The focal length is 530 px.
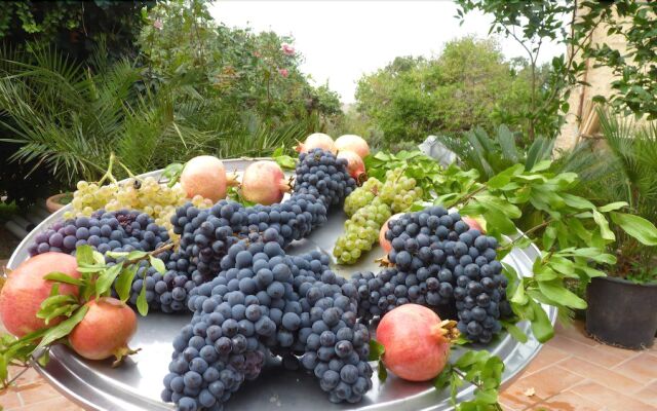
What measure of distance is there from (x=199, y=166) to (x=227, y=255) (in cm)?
52

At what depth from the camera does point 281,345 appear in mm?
717

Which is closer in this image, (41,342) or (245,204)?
(41,342)

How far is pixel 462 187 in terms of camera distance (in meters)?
1.13

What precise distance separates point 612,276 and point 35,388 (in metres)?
3.61

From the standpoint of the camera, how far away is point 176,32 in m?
5.99

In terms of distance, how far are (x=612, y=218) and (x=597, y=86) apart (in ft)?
22.5

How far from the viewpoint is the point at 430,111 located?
988cm

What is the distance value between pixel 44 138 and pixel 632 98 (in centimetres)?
385

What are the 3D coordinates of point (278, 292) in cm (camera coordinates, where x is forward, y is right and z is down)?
(71, -7, 12)

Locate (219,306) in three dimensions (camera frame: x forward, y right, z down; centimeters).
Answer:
(69, -14, 13)

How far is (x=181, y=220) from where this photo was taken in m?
0.92

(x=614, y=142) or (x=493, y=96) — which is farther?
(x=493, y=96)

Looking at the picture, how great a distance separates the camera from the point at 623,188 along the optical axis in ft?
11.0

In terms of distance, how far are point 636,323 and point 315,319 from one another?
3546mm

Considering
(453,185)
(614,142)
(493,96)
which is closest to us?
(453,185)

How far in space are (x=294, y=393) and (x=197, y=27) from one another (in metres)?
5.38

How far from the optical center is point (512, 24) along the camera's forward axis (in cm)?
394

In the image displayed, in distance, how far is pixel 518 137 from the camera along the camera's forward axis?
5.82 m

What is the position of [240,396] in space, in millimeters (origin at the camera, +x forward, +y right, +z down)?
(720, -119, 259)

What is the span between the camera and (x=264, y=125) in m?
3.77

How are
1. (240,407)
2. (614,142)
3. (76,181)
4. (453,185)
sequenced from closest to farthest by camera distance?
(240,407), (453,185), (614,142), (76,181)

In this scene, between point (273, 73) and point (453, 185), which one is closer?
point (453, 185)
